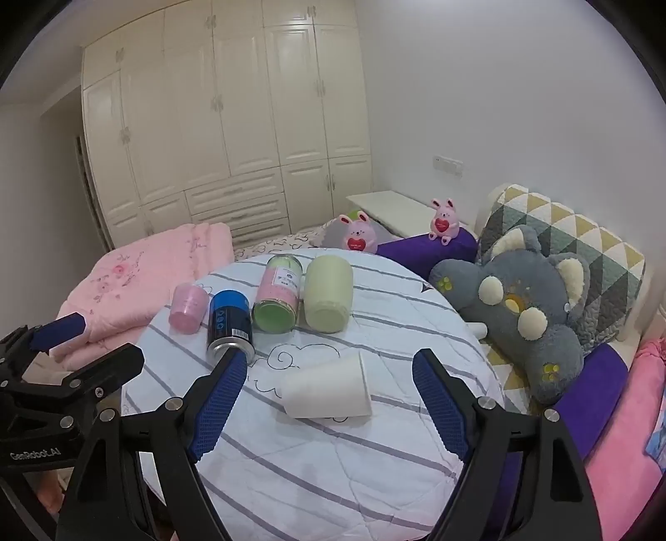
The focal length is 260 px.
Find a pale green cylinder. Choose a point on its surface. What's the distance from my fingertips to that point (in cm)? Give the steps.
Where the fingertips would meet: pixel (330, 356), depth ≈ 12.9 cm
Pale green cylinder: pixel (329, 279), depth ≈ 37.2 cm
Ahead = object depth - fingertip depth = 37.2 - 12.9 = 24.3 cm
Right of the fingertips ≈ 0.0 cm
Down from the fingertips ≈ -4.5 cm
Straight-line distance = sqrt(ahead^2 + right^2 + down^2) = sqrt(24.3^2 + 0.0^2 + (-4.5)^2) = 24.7 cm
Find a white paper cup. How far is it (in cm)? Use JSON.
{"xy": [334, 388], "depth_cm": 22.7}
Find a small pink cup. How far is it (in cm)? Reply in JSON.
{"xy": [188, 307], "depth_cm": 37.2}
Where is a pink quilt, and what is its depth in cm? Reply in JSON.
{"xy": [128, 286], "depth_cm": 84.4}
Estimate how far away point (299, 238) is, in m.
1.652
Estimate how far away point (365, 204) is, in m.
1.610
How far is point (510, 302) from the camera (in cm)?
62.0
